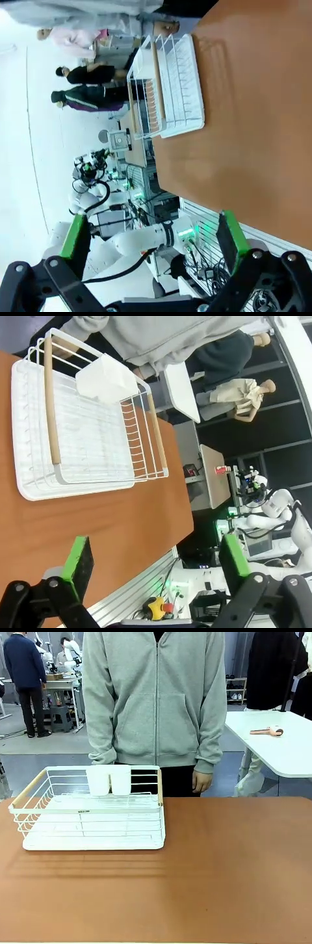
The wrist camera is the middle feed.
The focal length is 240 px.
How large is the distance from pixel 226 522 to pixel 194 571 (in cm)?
117.8

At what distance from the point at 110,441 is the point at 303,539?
92.7cm

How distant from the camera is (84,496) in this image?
21.81 inches

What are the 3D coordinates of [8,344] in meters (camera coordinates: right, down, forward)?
(-1.012, -0.888, 1.230)

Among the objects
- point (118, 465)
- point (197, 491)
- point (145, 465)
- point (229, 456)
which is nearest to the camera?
point (118, 465)

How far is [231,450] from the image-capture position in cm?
486.5

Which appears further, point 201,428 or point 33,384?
point 201,428

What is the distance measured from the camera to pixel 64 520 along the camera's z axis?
1.568 feet

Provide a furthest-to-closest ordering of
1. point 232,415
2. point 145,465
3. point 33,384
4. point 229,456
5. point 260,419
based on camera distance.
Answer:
point 229,456, point 260,419, point 232,415, point 145,465, point 33,384

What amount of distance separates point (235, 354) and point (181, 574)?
2.081m

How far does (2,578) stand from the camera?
1.015 feet

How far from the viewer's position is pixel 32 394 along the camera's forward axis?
458 mm

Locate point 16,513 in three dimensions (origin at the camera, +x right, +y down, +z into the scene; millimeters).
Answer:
(-254, 76, 374)

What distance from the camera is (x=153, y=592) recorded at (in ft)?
2.941

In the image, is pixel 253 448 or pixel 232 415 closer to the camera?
pixel 232 415

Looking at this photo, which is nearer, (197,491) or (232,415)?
(197,491)

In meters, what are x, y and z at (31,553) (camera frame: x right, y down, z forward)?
(-0.233, 0.152, 0.378)

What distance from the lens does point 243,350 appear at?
6.734 feet

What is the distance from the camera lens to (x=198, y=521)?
2161 millimetres

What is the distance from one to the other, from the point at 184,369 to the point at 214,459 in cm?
103.4

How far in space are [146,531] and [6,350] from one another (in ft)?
4.853

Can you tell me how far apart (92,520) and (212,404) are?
9.508ft

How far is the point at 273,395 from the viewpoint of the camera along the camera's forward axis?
426.4 cm
